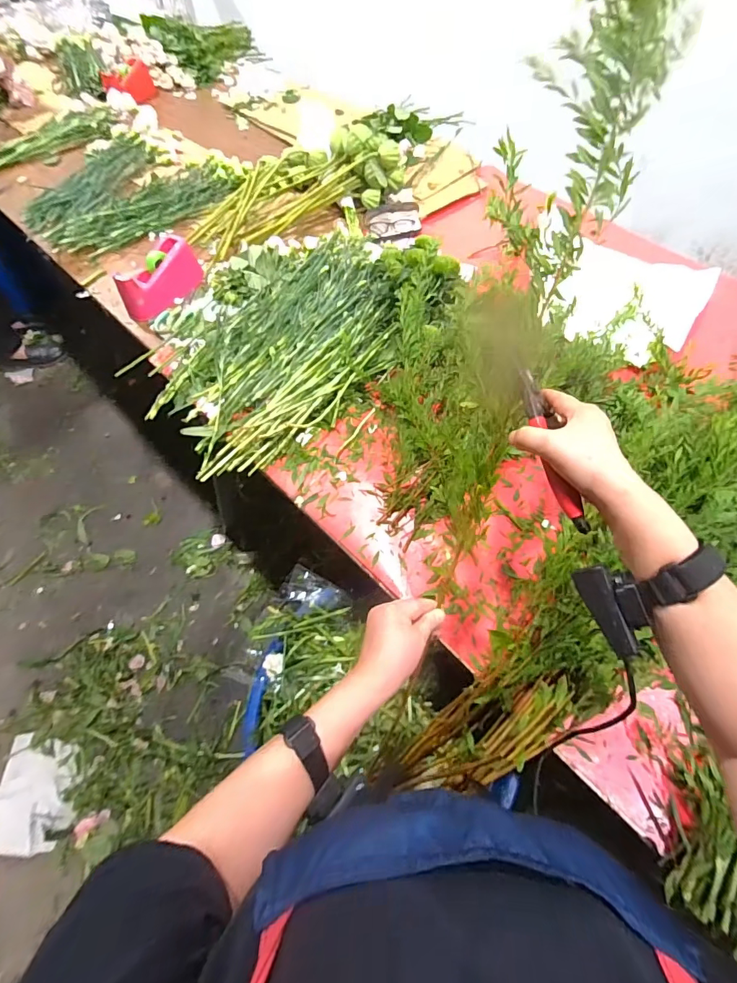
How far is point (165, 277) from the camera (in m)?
0.991
